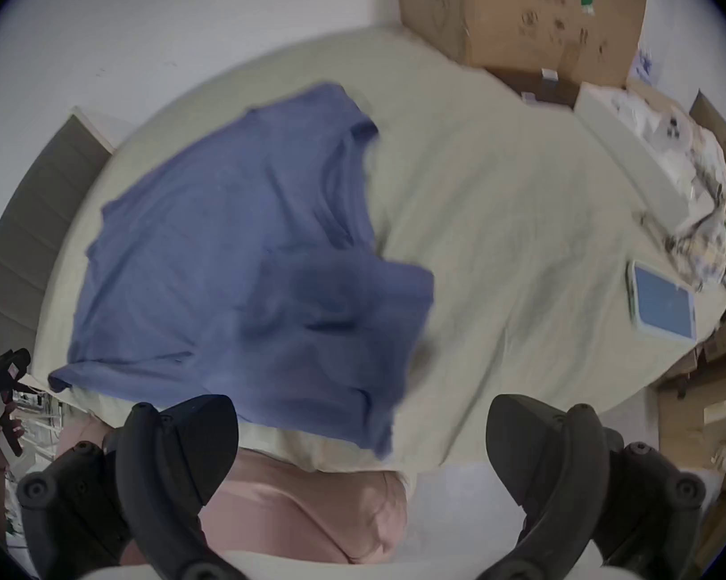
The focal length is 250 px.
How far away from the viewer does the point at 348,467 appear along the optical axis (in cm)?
17.5

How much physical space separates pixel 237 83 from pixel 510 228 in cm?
80.4

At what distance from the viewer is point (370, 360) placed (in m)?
0.195

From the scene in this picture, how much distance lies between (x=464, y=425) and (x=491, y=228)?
7.18 inches

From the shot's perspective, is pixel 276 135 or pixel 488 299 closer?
pixel 488 299

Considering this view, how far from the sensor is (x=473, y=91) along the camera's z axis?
0.318 m

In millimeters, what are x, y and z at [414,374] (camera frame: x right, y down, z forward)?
(41, 68, 193)

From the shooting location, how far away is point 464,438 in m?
0.169

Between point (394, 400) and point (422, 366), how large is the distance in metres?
0.035

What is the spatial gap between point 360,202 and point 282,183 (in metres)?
0.103

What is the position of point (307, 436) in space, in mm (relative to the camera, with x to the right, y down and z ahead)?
(-46, 122, 186)

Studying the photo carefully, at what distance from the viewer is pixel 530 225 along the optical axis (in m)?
0.220

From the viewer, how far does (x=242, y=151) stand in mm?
322

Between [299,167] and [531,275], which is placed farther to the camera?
[299,167]

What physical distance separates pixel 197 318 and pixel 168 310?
0.055m

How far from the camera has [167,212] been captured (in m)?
0.316

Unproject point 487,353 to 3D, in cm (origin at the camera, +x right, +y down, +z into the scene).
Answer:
(10.2, 5.3, 18.7)

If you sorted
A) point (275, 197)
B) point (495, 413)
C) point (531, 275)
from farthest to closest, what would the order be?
point (275, 197), point (531, 275), point (495, 413)

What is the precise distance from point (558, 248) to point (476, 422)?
0.612 ft

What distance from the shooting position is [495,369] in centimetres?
18.2

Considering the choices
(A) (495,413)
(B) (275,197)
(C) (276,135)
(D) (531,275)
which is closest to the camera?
(A) (495,413)

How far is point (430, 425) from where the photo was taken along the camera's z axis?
0.177m
